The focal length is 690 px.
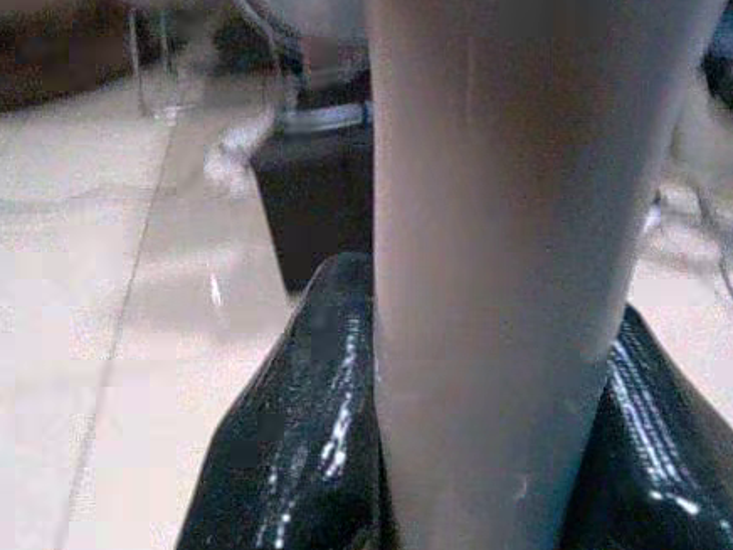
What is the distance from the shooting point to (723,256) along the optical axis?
1.138 metres

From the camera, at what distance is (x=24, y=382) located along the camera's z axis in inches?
44.91

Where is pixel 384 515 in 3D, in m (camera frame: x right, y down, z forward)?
(0.002, 0.023, 0.067)

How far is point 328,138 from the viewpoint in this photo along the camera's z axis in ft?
3.487

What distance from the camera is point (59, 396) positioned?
3.626ft

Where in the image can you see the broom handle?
(503,157)

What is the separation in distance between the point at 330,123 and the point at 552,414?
1061 mm

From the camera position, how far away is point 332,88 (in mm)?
1198

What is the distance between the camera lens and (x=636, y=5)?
0.152 ft

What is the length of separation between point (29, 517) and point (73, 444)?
11.2 centimetres

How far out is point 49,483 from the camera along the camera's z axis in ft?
3.216

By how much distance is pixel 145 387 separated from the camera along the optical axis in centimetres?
109.5

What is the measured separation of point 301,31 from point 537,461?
3.505ft

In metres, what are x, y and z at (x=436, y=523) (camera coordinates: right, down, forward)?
(0.006, 0.023, 0.064)
